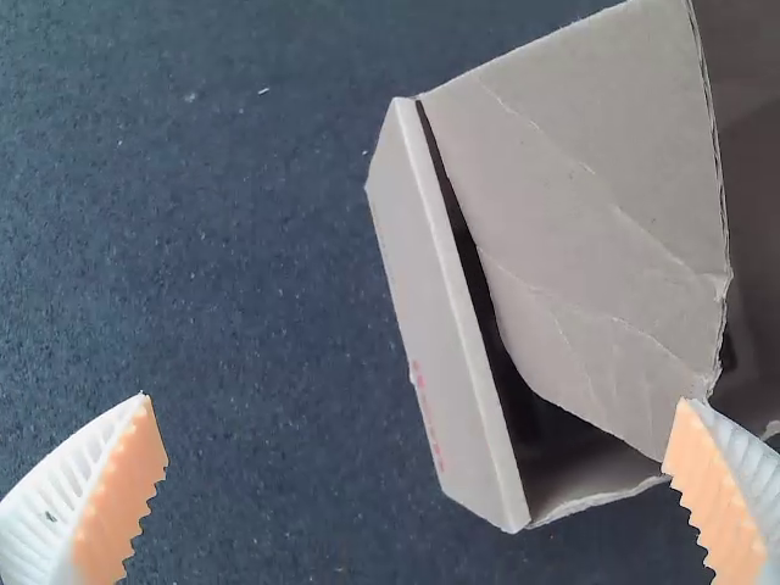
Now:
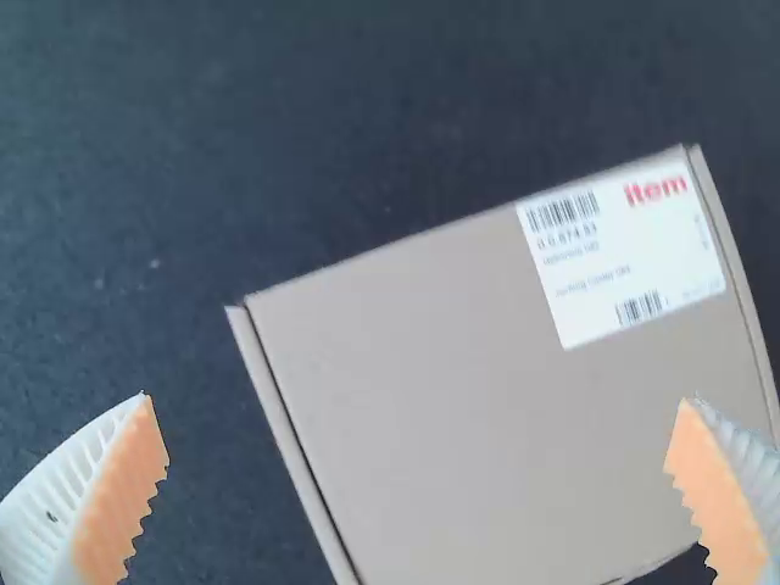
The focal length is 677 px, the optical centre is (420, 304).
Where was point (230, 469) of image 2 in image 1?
[303, 330]
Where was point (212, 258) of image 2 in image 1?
[332, 100]
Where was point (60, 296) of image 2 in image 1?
[140, 108]
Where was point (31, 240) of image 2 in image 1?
[119, 46]
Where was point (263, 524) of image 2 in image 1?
[328, 401]
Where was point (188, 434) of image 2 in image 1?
[261, 281]
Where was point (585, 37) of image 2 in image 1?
out of view
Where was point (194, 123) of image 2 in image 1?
out of view
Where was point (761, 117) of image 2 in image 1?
out of view
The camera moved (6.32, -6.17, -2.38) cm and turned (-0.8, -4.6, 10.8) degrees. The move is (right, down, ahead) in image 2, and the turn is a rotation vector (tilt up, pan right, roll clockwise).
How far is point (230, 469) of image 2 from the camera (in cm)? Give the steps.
In image 1: (303, 330)
Lens distortion: too large to triangulate
Depth by eye: about 28.5 cm
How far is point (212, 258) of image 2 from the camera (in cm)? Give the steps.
In image 1: (332, 100)
Lens distortion: too large to triangulate
Depth by eye: about 29.2 cm
